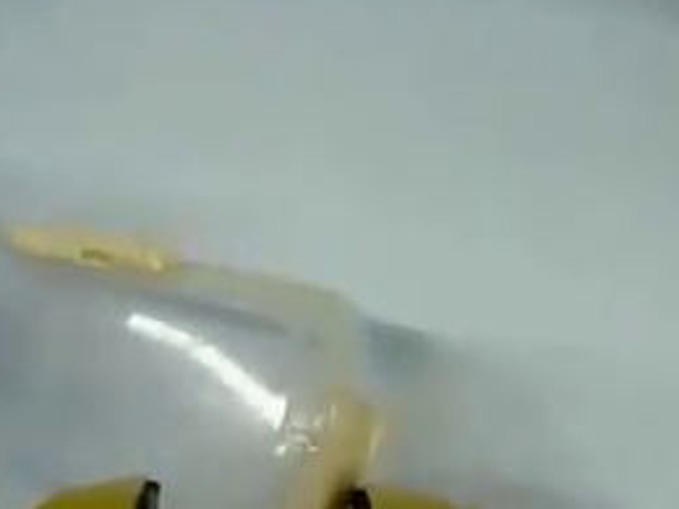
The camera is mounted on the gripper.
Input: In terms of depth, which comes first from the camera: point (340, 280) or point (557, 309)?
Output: Point (557, 309).
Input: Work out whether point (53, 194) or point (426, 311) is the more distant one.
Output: Point (53, 194).
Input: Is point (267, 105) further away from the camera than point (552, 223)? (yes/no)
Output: Yes.
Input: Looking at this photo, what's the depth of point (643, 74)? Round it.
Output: 19 centimetres.
